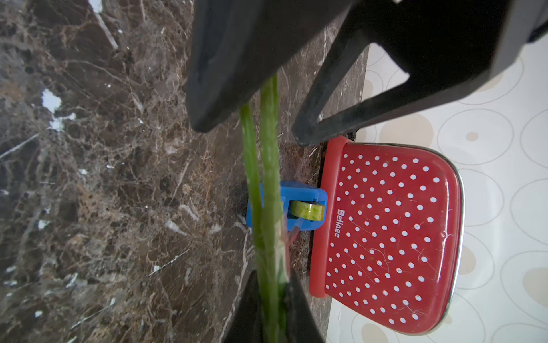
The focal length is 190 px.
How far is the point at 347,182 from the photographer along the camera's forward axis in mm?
311

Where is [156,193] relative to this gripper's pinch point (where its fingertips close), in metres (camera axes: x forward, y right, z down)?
(0.063, -0.097, -0.033)

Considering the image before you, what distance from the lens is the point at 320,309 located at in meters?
0.427

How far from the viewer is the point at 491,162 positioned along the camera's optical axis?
356 millimetres

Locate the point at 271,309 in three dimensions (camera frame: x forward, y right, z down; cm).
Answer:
(7.3, -0.1, 5.0)

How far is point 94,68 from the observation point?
12.3cm

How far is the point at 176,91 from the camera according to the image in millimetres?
160

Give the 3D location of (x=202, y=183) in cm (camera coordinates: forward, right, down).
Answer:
(18.7, -6.9, 1.2)

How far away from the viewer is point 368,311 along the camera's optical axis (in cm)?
28.2

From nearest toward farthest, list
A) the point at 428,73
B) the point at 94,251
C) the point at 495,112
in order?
the point at 428,73
the point at 94,251
the point at 495,112

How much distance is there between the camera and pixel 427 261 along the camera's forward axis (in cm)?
24.2

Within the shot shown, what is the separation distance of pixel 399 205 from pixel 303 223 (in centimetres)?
13.6

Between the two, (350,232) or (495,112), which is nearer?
(350,232)

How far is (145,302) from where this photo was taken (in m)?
0.160

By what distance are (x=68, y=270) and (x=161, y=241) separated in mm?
55

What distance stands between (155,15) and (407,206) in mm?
331

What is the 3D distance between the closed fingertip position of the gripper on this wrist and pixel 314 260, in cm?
26.5

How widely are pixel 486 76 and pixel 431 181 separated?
22.6 centimetres

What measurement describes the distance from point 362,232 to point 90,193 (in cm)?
31.4

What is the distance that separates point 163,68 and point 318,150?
259mm

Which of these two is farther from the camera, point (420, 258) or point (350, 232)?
point (350, 232)

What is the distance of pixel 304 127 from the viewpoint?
0.108 m

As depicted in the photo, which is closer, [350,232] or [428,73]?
[428,73]

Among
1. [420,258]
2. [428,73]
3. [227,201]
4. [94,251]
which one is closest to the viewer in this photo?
[428,73]

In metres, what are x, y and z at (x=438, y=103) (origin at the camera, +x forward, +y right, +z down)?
(0.078, 0.067, -0.026)

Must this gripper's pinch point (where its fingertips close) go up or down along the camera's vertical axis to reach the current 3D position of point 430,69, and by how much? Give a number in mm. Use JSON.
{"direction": "up", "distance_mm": 87}

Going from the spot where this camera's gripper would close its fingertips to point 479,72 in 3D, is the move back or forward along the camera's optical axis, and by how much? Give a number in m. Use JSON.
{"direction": "back", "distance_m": 0.030}
